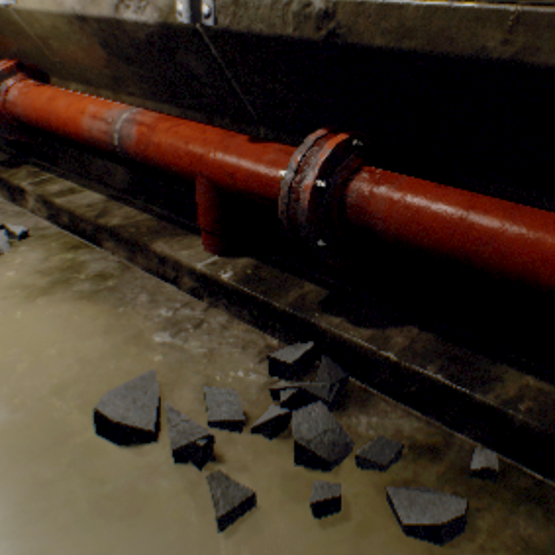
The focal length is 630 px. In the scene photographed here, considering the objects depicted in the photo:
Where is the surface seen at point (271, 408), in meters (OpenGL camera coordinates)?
(0.00, -0.30, -1.59)

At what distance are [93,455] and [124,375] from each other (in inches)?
11.8

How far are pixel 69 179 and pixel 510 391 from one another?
2.23 m

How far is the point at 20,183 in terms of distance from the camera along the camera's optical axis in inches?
117

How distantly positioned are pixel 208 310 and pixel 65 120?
43.1 inches

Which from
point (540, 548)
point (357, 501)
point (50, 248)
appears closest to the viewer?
point (540, 548)

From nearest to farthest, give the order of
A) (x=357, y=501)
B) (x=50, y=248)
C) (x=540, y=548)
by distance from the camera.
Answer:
(x=540, y=548) < (x=357, y=501) < (x=50, y=248)

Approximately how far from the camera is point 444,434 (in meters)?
1.54

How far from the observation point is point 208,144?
2.03 meters

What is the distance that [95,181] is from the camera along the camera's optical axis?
112 inches

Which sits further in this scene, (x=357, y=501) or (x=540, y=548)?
(x=357, y=501)

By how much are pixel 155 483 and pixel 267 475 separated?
24 cm

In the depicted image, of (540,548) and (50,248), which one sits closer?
(540,548)

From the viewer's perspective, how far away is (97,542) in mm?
1362

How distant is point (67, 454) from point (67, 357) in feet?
1.33

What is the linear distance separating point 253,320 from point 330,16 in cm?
95

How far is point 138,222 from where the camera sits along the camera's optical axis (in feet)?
8.14

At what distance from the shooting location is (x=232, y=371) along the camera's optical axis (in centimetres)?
182

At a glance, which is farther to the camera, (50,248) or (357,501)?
(50,248)

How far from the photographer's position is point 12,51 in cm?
312

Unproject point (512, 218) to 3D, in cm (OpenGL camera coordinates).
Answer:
(54, 14, -135)

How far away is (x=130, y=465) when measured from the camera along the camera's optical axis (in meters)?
1.54

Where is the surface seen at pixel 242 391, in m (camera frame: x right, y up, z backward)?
(-0.08, -0.29, -1.74)
